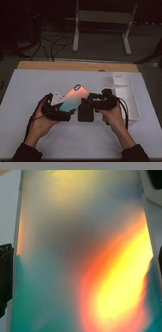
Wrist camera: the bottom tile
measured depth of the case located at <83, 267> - 9.2 cm
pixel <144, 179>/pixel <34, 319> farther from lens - pixel <144, 179>
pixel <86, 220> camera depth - 9.8 cm
